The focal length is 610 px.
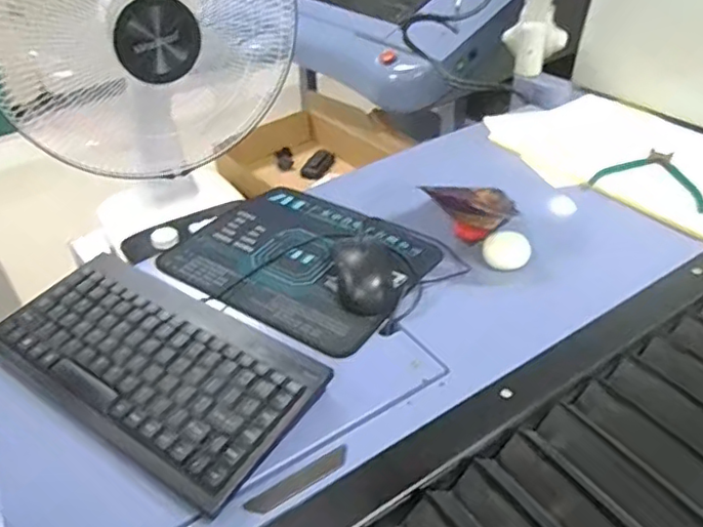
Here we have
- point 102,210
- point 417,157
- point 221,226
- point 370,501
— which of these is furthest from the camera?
point 102,210

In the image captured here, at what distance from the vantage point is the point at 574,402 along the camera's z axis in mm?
524

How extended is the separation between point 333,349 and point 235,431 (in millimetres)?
130

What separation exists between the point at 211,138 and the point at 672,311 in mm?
746

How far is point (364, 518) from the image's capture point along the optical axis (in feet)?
1.442

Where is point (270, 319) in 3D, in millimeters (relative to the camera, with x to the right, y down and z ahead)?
(-79, 53, 587)

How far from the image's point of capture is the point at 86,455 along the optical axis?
1.478 feet

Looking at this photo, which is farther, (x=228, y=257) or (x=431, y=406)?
(x=228, y=257)

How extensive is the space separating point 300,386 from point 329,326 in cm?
9.8

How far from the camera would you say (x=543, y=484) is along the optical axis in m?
0.473

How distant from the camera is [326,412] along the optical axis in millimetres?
500

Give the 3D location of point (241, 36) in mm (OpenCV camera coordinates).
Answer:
(-186, -381, 988)

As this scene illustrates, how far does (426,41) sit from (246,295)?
3.640 feet

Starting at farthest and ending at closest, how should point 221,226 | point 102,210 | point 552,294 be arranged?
point 102,210, point 221,226, point 552,294

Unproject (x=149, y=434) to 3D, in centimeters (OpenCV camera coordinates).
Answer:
(-15.3, 12.8, 46.0)

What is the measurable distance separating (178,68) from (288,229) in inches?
13.81

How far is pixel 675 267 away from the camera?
25.56 inches

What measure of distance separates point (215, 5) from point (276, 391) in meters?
0.716

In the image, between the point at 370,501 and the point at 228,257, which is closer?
the point at 370,501

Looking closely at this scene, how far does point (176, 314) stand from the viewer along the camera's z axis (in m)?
0.546

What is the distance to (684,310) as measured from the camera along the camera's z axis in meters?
0.606

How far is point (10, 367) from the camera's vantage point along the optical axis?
1.703ft
